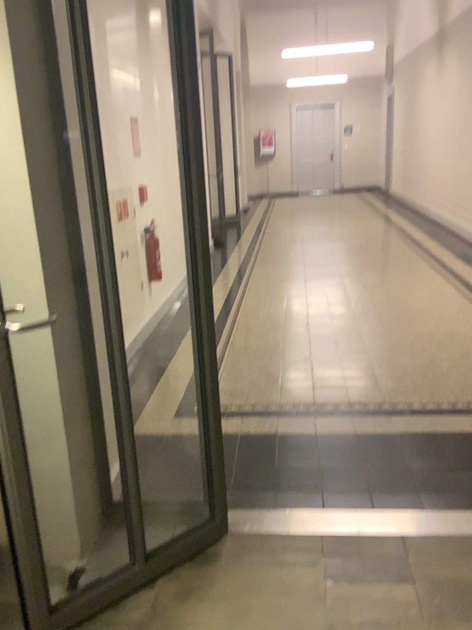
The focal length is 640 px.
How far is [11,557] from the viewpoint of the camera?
78.7 inches

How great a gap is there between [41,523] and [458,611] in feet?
4.83

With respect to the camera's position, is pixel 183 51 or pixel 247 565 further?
pixel 247 565

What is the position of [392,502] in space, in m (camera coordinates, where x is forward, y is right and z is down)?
(2.61, 0.64, 0.76)

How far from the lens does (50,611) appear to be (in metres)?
1.99

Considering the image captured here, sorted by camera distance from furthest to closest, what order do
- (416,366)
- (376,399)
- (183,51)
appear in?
1. (416,366)
2. (376,399)
3. (183,51)

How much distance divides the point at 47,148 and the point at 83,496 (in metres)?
1.28

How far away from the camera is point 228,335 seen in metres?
4.62

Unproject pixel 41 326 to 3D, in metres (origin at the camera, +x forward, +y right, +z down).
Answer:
(2.19, -0.67, 0.04)

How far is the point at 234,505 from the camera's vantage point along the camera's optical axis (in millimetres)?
2588

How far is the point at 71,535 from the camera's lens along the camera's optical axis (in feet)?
7.76

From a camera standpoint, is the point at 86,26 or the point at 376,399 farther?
the point at 376,399

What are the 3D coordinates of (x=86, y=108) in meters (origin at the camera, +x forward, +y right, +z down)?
(1.84, -0.43, -0.59)

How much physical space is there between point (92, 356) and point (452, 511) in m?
1.55

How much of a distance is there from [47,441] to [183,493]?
2.05 ft

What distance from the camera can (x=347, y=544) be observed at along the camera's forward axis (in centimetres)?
240

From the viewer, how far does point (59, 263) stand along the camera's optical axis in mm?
2196

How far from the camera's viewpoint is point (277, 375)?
4.00m

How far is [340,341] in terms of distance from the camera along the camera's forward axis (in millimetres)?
4558

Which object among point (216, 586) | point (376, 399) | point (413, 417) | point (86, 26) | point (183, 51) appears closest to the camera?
point (86, 26)

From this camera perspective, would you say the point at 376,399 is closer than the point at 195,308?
No

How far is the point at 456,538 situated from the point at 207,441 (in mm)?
1042

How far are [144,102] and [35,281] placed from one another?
2.35ft
